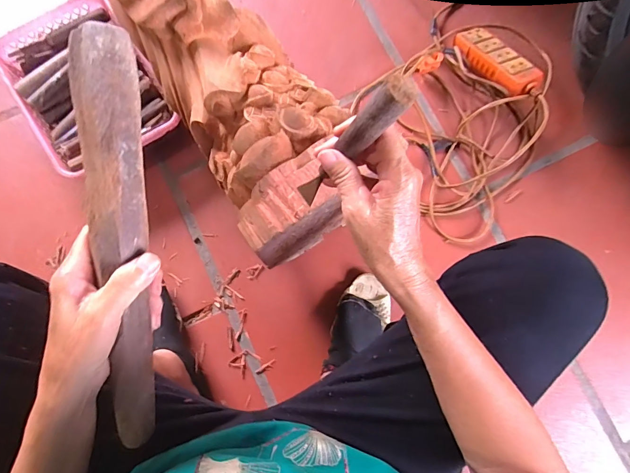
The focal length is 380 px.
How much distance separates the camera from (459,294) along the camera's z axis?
37.1 cm

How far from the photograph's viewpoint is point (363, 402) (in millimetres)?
412

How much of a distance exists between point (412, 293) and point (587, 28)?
0.596 m

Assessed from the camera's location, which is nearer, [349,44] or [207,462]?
[207,462]

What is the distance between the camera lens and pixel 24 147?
67.4cm

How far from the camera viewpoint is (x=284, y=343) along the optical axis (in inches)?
26.04

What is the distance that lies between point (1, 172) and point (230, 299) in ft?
1.585

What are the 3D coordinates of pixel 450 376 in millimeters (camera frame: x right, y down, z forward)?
(114, 118, 318)

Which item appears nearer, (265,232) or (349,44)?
(265,232)

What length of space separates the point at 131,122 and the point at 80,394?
8.31 inches

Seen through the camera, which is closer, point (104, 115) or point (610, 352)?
point (104, 115)

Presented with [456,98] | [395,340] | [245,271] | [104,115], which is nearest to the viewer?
[104,115]

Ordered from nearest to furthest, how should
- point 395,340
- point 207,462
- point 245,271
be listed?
1. point 207,462
2. point 395,340
3. point 245,271

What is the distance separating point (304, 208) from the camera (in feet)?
1.375

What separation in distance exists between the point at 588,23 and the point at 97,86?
28.10 inches

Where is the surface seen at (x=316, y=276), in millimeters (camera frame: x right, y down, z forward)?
(2, 76, 697)

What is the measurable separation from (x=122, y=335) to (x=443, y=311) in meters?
0.261

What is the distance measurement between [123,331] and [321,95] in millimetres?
347

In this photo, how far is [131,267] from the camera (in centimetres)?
27.7

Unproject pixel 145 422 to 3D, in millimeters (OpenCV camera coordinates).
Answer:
(-151, 166, 322)

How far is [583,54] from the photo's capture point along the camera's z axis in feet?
2.128

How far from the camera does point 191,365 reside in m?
0.608

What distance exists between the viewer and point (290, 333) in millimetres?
665
